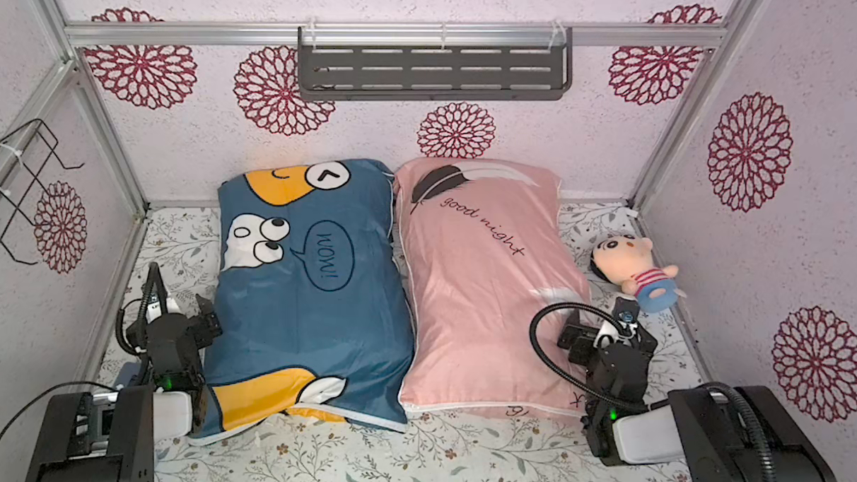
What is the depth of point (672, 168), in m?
1.162
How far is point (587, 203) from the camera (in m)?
1.247
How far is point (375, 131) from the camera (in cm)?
114.4
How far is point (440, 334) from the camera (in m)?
0.862
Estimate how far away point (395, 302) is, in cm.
97.2
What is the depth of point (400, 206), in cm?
116.6
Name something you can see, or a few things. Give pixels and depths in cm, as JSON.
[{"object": "small plush doll", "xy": [623, 257], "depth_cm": 103.8}]
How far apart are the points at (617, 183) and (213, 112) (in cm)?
93.6
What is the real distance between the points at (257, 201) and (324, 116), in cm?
23.0
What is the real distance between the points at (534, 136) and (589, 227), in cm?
24.4
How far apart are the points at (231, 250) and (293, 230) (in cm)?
13.1
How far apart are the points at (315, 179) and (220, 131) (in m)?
0.227
